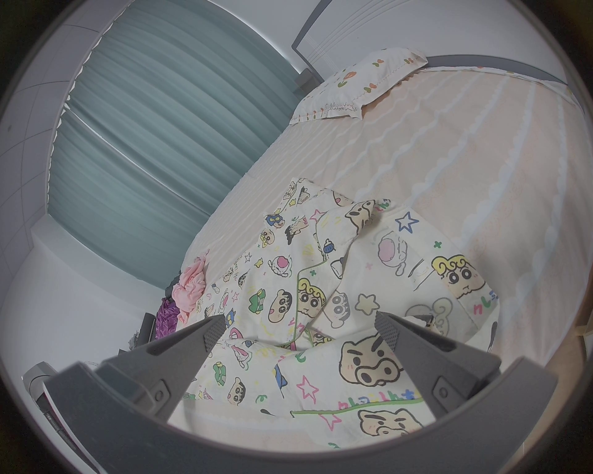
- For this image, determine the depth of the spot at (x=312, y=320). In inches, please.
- ~7.1 in
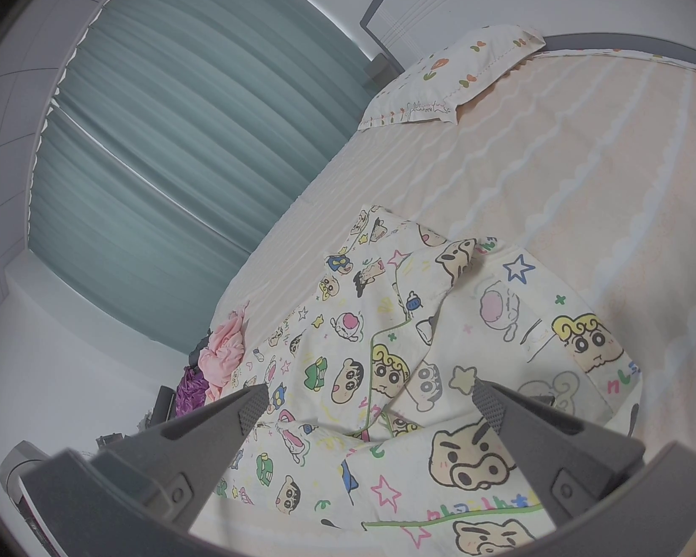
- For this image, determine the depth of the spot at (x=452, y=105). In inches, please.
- ~12.7 in
